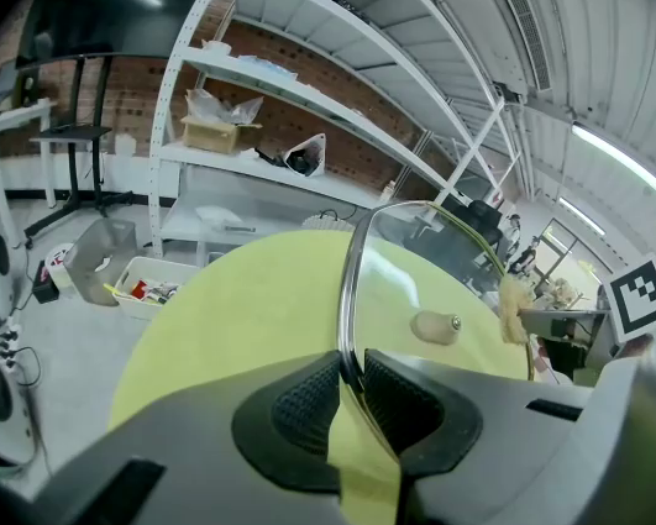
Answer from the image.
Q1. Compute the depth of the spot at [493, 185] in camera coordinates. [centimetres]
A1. 167.9cm

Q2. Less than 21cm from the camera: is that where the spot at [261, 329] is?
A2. Yes

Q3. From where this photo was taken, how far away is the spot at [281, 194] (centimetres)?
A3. 158.0cm

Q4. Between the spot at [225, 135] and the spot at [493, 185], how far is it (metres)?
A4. 2.722m

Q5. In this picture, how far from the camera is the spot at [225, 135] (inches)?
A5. 28.3in

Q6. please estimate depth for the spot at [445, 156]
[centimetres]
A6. 195.5cm

